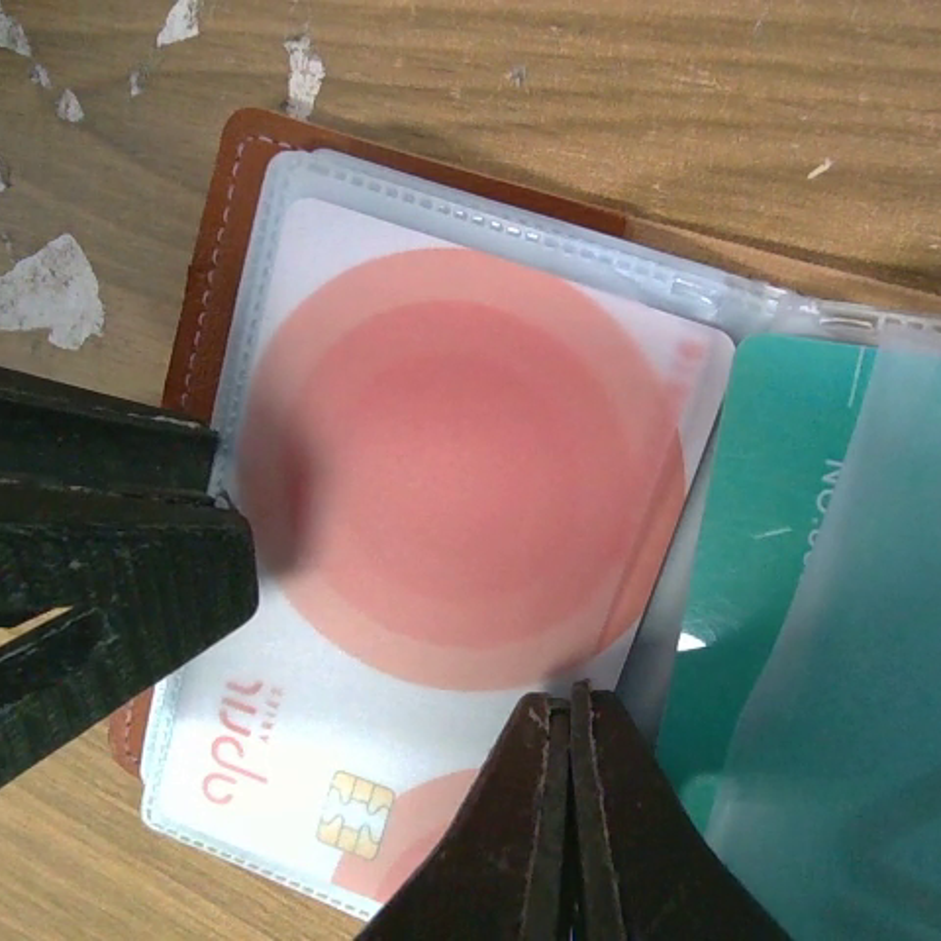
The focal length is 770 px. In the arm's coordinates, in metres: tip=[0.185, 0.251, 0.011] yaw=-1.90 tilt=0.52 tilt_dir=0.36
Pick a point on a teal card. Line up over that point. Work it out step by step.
Teal card: at (792, 396)
Spot straight below the gripper: (583, 723)
Gap right in the image ≈ 0.026 m
Gap up in the image ≈ 0.042 m
Image right, in the arm's axes = (cos(yaw), sin(yaw)) = (cos(-1.90), sin(-1.90)) = (-0.323, -0.946)
Image up, in the arm's axes = (-sin(yaw), cos(yaw)) = (0.946, -0.323)
Move = gap right · image right + gap up · image up = 0.026 · (-0.323, -0.946) + 0.042 · (0.946, -0.323) = (0.031, -0.038) m
New position = tip + move = (0.185, 0.251) + (0.031, -0.038) = (0.216, 0.213) m
Length of the move = √(0.031² + (-0.038)²) = 0.049 m
Already lined up (within 0.02 m)? 0.049 ≥ 0.02, so no
